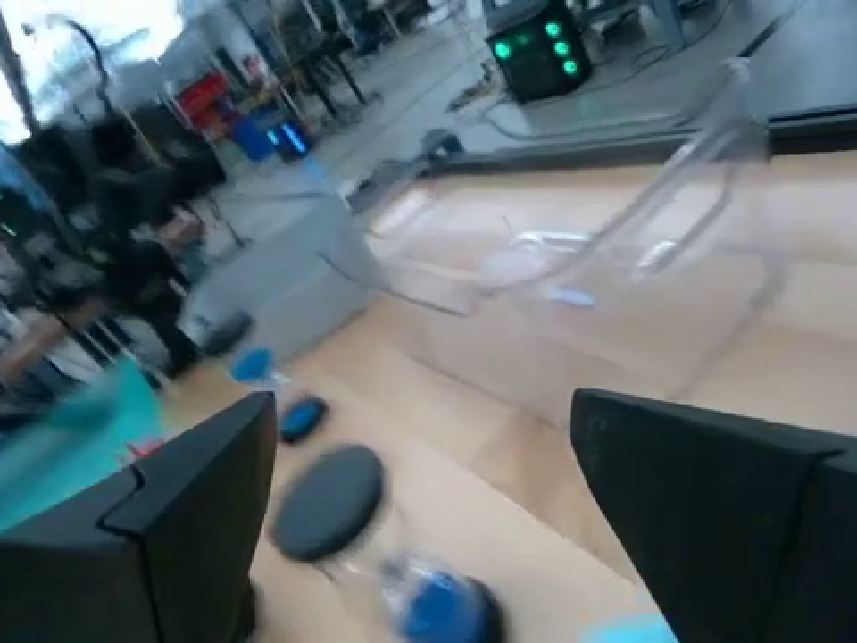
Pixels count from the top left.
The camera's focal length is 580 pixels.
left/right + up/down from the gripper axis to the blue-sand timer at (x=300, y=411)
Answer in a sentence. The gripper should go 2.9 inches to the left and 7.0 inches down.
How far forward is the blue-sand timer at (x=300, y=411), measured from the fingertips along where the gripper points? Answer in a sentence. Measured along the approach axis, the fingertips are short of the blue-sand timer at (x=300, y=411) by 12.4 inches.
